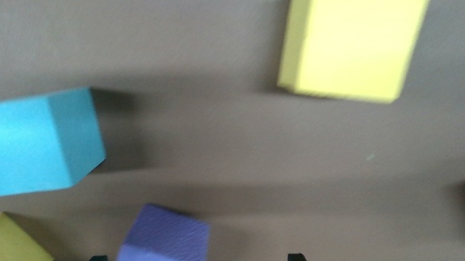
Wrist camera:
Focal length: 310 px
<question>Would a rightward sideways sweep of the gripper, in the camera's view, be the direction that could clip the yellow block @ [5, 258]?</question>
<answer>No.</answer>
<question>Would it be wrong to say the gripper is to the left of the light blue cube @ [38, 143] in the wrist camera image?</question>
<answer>Yes.</answer>
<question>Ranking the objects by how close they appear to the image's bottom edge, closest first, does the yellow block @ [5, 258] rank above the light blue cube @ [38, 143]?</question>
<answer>Yes.</answer>
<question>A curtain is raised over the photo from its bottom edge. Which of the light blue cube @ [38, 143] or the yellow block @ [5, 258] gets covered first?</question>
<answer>The yellow block.</answer>
